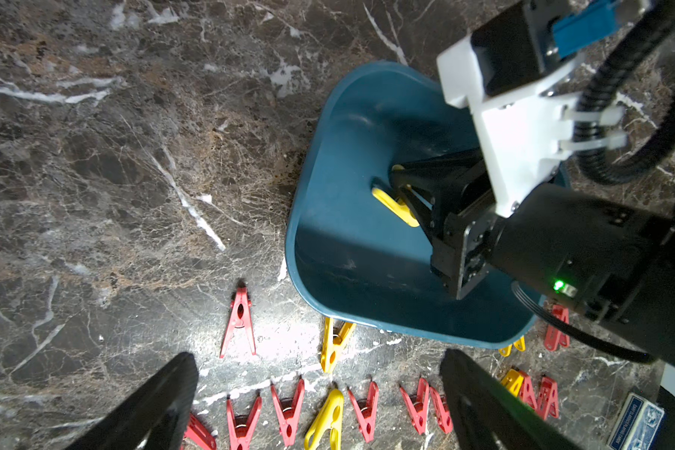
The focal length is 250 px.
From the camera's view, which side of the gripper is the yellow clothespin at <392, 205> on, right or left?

right

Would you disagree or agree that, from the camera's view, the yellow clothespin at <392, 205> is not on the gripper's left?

agree

